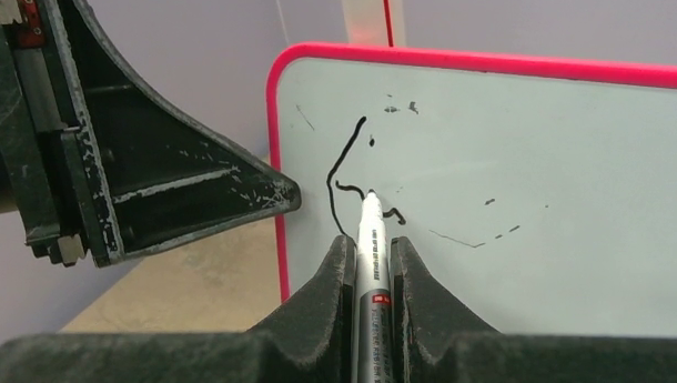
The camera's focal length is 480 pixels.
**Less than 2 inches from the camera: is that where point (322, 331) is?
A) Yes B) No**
B

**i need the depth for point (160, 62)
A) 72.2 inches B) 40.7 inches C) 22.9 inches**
C

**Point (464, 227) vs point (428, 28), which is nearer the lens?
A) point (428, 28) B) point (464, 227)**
B

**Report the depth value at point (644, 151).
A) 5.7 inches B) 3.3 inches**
A

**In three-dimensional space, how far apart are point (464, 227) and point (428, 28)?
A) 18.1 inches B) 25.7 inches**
A

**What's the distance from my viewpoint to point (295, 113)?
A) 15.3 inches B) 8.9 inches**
B

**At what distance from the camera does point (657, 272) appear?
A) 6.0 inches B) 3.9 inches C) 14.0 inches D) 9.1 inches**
A

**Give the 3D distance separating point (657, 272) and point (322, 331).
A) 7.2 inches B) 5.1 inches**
B

